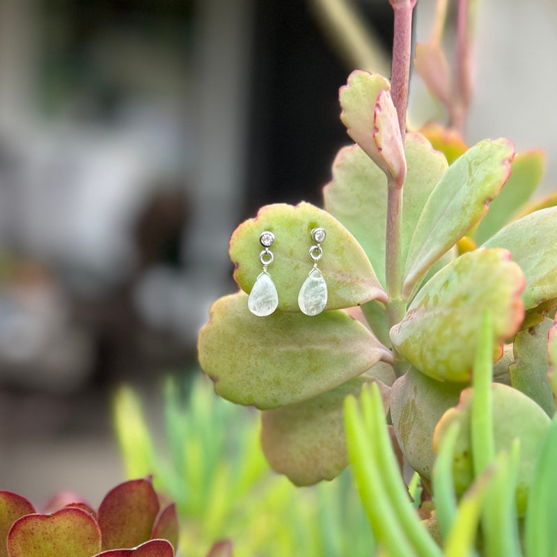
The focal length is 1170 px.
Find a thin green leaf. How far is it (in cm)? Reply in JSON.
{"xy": [310, 435], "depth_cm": 35.8}
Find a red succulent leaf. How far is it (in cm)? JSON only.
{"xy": [128, 514], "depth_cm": 35.2}
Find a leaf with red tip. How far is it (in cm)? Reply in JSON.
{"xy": [283, 354], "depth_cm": 34.1}
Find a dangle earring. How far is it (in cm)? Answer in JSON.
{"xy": [314, 280], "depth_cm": 32.4}
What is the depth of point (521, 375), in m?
0.319
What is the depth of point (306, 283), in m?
0.324
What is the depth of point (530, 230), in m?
0.321
